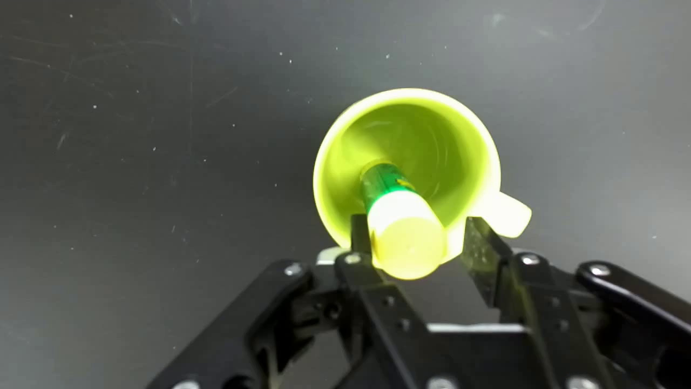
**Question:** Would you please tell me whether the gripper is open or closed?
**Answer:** The gripper is open, with its fingers apart.

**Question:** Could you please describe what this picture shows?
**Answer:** A black robotic gripper is positioned over a yellow-green cup on a dark surface, with a green tube with a pale cap, resembling a glue stick, standing inside the cup.

**Question:** I want the one farther from the camera, pixel (x=607, y=231) or pixel (x=429, y=330).
**Answer:** Pixel (x=607, y=231)

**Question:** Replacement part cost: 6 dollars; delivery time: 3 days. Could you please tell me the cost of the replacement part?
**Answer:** The replacement part costs 6 dollars.

**Question:** nearer the camera? pixel (x=653, y=48) or the glue stick at (x=408, y=243)
**Answer:** The glue stick at (x=408, y=243)

